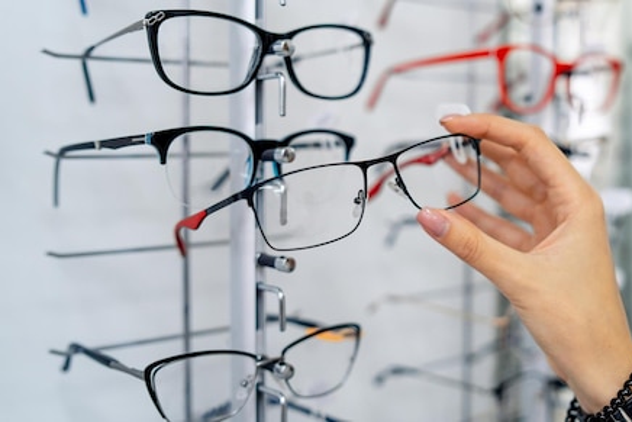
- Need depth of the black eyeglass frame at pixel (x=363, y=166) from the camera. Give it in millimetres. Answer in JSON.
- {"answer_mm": 703}
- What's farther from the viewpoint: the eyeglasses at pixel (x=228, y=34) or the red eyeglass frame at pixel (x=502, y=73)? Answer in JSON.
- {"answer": "red eyeglass frame"}
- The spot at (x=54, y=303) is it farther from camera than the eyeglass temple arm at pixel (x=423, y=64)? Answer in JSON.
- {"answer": false}
